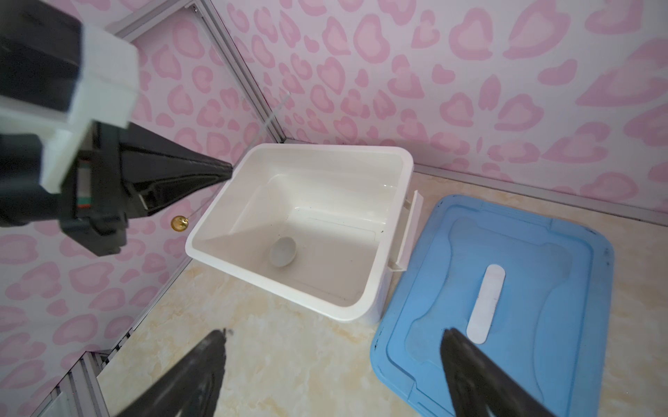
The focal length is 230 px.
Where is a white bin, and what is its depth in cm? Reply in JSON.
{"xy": [321, 194], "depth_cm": 50.2}
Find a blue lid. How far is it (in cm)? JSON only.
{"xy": [548, 332], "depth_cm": 30.1}
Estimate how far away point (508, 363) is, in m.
0.297
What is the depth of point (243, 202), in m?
0.459
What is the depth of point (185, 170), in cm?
18.4
